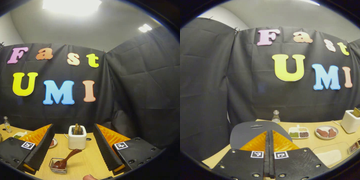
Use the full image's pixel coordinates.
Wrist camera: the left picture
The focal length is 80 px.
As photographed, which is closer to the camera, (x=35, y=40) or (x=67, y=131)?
(x=67, y=131)

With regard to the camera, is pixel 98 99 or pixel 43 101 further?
pixel 98 99

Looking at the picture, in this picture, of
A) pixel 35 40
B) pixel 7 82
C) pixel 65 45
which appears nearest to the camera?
pixel 7 82

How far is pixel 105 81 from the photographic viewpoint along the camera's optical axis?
1.141 meters

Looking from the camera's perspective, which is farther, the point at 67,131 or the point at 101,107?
the point at 101,107

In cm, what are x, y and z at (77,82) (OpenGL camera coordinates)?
(-15.3, 10.7, -100.5)

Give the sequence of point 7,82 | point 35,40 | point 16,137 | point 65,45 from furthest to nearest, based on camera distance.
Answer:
point 35,40
point 65,45
point 7,82
point 16,137

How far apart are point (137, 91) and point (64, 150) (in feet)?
2.953

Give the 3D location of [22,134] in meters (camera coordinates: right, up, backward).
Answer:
(-0.624, -0.503, -0.436)

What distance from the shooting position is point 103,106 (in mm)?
1055

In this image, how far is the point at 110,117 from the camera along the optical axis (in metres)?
1.021

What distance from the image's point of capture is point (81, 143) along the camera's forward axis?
0.432 meters

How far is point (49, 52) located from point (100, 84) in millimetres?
909

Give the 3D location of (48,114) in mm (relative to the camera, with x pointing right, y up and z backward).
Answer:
(-462, -319, -790)

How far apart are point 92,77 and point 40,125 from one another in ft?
3.233

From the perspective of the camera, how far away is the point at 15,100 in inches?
24.36

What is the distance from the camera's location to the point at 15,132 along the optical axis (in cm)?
42.9

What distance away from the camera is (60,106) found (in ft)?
2.830

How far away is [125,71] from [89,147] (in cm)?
98.5

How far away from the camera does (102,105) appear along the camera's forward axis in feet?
3.469

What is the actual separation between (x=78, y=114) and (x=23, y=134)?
70.6cm

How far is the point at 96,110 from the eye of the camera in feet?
3.426

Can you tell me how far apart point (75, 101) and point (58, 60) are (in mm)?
654
